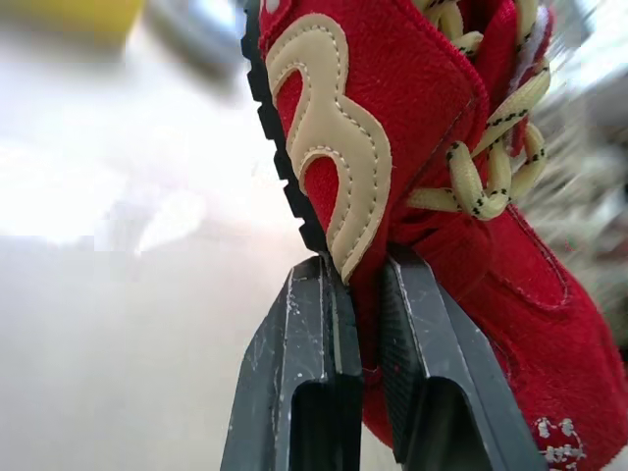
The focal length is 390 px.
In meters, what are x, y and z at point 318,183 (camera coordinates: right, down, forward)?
(0.000, -0.011, 0.083)

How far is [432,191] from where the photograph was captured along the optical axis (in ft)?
0.263

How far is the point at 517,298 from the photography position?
3.99 inches

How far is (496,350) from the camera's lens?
0.094 meters

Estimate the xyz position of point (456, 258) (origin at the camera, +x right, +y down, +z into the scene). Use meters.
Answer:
(0.032, 0.006, 0.090)

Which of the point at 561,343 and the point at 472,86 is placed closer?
the point at 472,86

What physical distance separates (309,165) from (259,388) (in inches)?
1.85

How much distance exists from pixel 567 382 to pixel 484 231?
0.045 m

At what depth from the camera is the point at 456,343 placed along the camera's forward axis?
2.42 inches

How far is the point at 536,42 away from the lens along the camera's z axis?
7.9cm

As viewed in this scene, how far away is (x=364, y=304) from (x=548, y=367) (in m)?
0.055

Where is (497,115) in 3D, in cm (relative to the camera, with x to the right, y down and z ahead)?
(3.8, -2.5, 8.1)

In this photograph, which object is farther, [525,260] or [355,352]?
[525,260]

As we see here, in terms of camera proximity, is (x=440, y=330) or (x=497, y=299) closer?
(x=440, y=330)

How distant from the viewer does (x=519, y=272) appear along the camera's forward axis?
105 mm

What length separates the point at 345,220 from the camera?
0.252 ft

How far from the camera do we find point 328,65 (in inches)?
3.12

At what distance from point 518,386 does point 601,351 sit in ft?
0.094

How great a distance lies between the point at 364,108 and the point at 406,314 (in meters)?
0.040

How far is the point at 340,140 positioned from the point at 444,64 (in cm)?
2.4

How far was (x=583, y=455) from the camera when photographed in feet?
0.299
